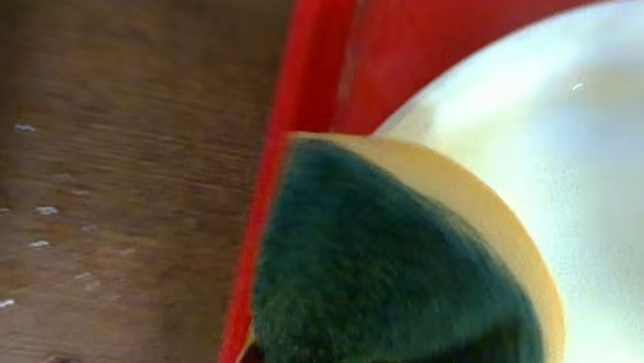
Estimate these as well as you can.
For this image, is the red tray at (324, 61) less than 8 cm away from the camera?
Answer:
No.
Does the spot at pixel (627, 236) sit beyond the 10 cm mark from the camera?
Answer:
Yes.
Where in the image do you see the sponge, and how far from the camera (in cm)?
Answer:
(404, 275), 9.2 cm
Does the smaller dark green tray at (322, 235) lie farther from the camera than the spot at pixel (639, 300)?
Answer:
No smaller dark green tray in view.
